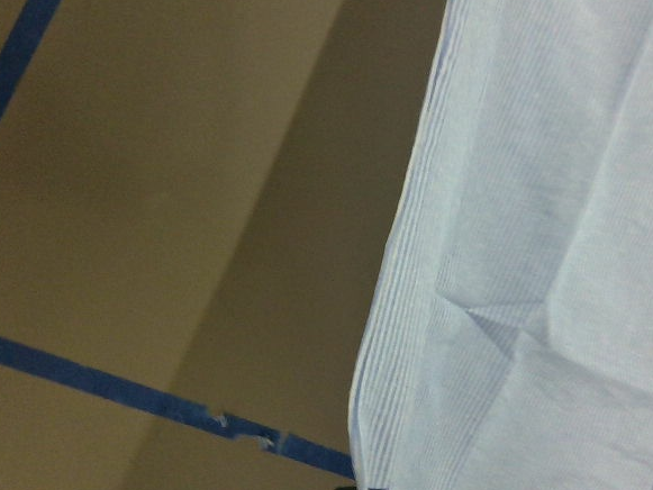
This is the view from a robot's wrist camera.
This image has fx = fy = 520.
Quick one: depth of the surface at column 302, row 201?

~8.6 inches

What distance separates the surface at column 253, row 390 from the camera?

~8.7 inches

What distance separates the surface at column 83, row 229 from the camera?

~7.8 inches

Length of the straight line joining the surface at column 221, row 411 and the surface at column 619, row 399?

~7.3 inches

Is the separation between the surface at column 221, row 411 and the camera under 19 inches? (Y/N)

Y

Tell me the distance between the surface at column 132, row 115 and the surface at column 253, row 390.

~4.8 inches

